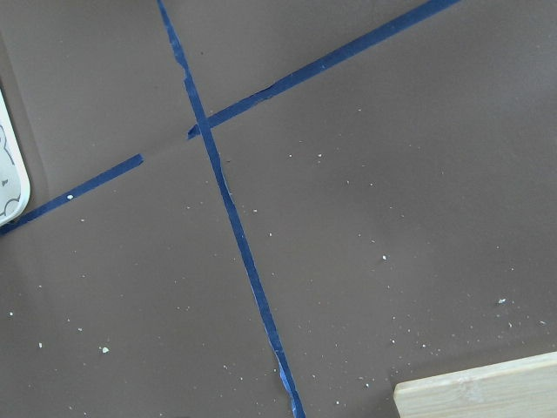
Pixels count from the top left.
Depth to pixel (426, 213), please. 284mm.
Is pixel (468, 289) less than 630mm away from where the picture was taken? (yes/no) Yes.
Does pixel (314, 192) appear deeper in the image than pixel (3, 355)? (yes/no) No.
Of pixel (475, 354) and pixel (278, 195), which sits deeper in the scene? Pixel (278, 195).
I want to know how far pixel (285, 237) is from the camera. 326mm.
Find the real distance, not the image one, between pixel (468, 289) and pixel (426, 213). 59mm.
